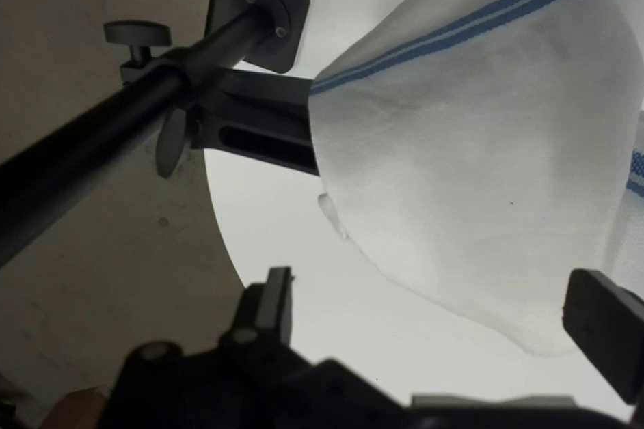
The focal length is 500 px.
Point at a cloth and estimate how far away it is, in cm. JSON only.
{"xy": [506, 175], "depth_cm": 20.1}
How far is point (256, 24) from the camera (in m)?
0.419
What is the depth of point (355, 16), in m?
0.437
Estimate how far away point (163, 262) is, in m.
1.738
